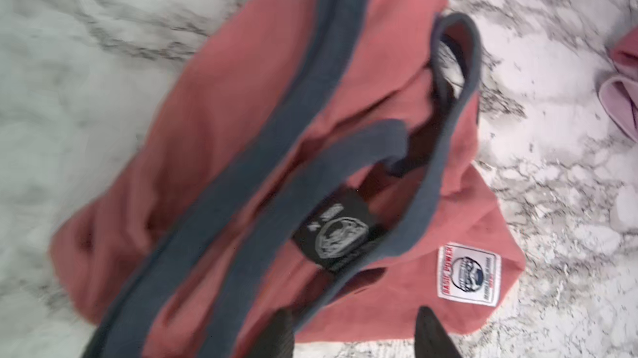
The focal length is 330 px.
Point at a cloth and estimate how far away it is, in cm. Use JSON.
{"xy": [281, 46], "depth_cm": 16.8}
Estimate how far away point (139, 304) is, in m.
0.141
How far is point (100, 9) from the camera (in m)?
0.196
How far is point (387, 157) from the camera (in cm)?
15.8
